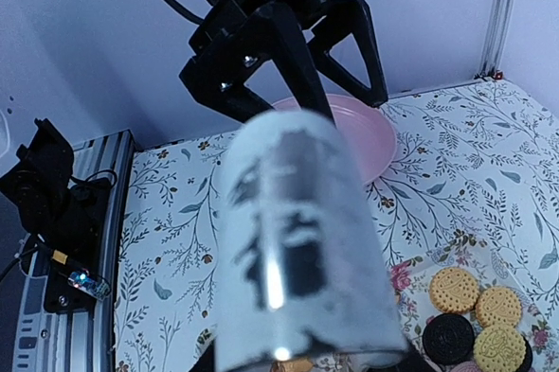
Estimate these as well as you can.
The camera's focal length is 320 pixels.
### Looking down the gripper's axis, how far ahead of the tips is the pink plate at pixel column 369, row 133? (in cm) A rough figure will do. Return JSON.
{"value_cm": 34}

### Give me the fingertip distance to the tan round cookie at pixel column 453, row 286. (in cm) A rough figure will do. Return JSON.
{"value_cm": 22}

### Would a 35 cm advance of the TCP along its approach vector fall short of the floral tray at pixel column 468, row 253? Return JSON.
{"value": false}

### Estimate the distance between the fingertips and the brown cookie at pixel column 497, row 307. (in cm) A rough figure will do. Return JSON.
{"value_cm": 24}

### Where's the pink plate relative to the claw, left or right? Return JSON.
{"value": "right"}

### what's the side-to-side gap from the fingers to the floral tray at pixel column 468, row 253
(in cm) A rough figure will do. Return JSON. Count right as positive.
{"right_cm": 17}

